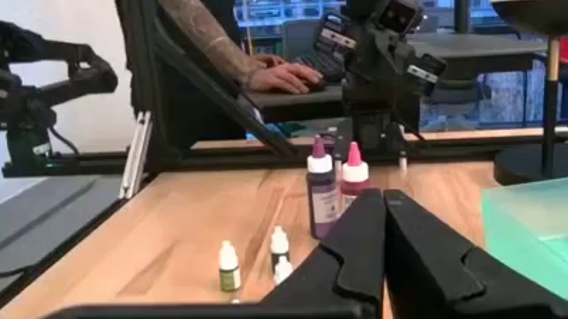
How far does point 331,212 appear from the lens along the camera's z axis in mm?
523

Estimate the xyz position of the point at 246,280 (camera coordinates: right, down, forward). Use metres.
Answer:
(-0.035, 0.117, 0.463)

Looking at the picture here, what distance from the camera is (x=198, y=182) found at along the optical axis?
2.409 feet

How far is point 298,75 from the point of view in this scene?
87.7 centimetres

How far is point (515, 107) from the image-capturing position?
3.117 metres

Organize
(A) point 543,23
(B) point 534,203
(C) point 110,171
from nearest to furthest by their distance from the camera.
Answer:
1. (B) point 534,203
2. (A) point 543,23
3. (C) point 110,171

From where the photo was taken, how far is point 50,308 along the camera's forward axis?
0.459 meters

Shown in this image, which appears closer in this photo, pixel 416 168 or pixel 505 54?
pixel 416 168

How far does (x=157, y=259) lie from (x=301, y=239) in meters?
0.156

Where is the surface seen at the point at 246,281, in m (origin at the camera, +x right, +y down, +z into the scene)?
(-0.035, 0.118, 0.460)

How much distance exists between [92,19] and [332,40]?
2.826 meters

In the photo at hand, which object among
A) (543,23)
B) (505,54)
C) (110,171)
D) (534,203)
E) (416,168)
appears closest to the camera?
(534,203)

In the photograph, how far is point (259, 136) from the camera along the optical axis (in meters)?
0.770

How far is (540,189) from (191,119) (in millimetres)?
644

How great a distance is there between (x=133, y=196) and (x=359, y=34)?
414 millimetres

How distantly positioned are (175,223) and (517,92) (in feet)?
10.241

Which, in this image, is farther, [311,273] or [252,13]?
[252,13]

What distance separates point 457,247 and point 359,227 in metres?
0.018

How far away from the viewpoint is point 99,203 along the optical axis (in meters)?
0.744

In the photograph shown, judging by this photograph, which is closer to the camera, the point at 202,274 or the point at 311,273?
the point at 311,273

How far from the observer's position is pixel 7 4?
2.551m

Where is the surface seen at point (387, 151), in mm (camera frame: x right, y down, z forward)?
(170, -13, 733)

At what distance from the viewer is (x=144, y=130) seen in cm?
77.9
